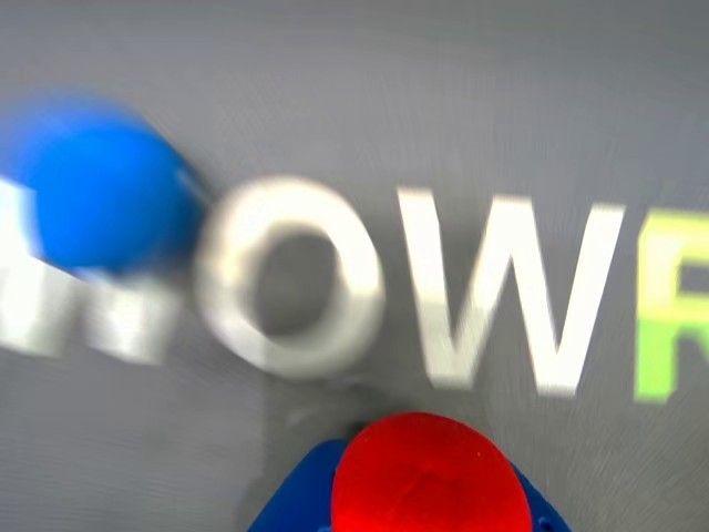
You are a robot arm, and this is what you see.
Please report the distance between the lens and the point at (216, 308). In centimeters, please. Tell me briefly.
The point at (216, 308) sits 11.0cm from the camera.
From where this photo was taken, how far away is the point at (296, 84), in centimeters? Tell me briefly.
The point at (296, 84) appears at a camera distance of 11.6cm.
distance the point at (259, 58) and the point at (216, 308)
In centimeters, please. Tell me briefly.
The real-world distance between the point at (259, 58) and the point at (216, 308) is approximately 7.6cm.
